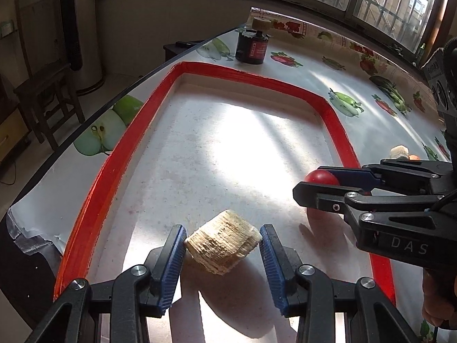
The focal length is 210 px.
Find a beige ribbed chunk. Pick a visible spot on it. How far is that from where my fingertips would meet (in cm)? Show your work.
Where the fingertips would meet: pixel (221, 230), depth ≈ 13.1 cm
Beige ribbed chunk: pixel (218, 245), depth ≈ 10.4 cm
Forward = object depth - fingertip depth = 10.4 - 13.1 = -2.7 cm
Right of the fingertips ≈ -0.2 cm
Down from the fingertips ≈ 0.1 cm
Straight-line distance = √(forward² + right² + down²) = √((-2.7)² + (-0.2)² + 0.1²) = 2.7 cm
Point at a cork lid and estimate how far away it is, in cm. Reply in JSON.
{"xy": [262, 24], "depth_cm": 30.2}
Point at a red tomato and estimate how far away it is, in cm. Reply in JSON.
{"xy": [321, 177], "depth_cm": 14.9}
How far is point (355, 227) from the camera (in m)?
0.09
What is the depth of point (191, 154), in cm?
18.1
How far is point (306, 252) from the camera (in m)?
0.14
